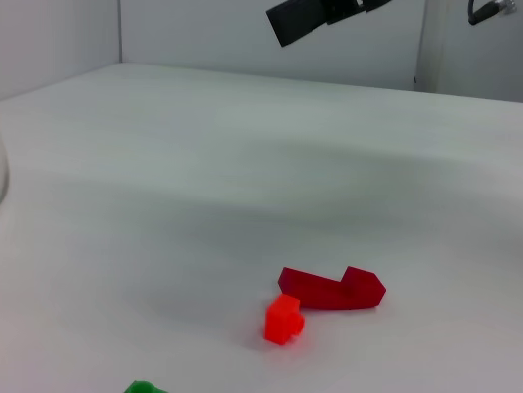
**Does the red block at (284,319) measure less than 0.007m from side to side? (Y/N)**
N

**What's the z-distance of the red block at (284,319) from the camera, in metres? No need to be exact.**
0.26m

